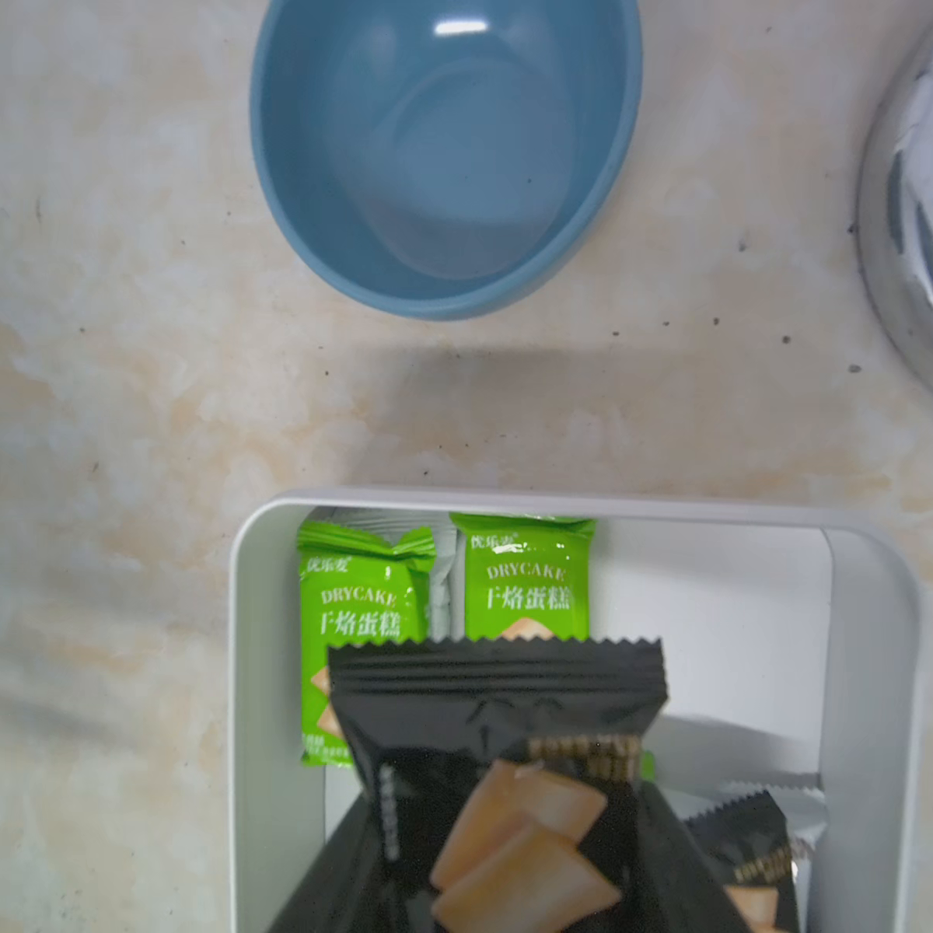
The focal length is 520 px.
tool tip to the storage box at (777, 597) along axis (cm):
8.2
gripper advance to level with the blue bowl at (445, 118) (cm):
15.9
wrist image vertical delta from the gripper's centerline to the black packet at (741, 837) (cm; positive means down):
7.0
the storage box at (777, 597) left-right relation to gripper:
right
gripper lateral delta to the blue bowl at (445, 118) (cm; count right as positive):
-2.5
required lateral move for the black packet at (741, 837):
right
Up/down (gripper camera) from the gripper axis to the blue bowl at (445, 118):
up
